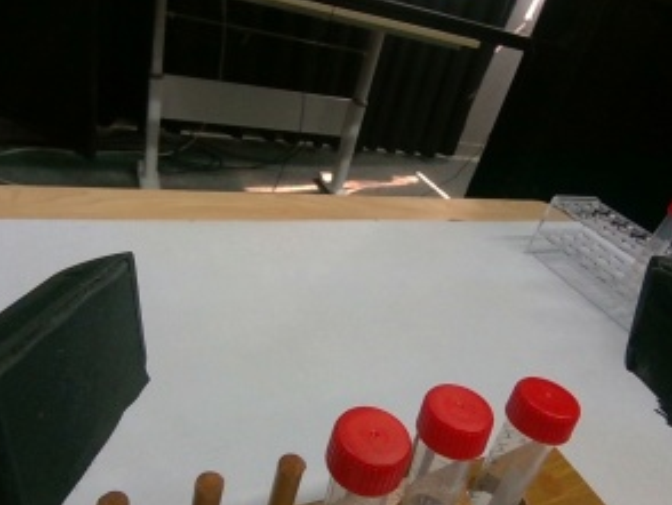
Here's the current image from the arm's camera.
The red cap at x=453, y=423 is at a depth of 13.7 cm.
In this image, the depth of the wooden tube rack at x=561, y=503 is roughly 18.3 cm.
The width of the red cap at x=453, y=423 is 2.0 cm.
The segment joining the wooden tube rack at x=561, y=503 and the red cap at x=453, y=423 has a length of 8.2 cm.
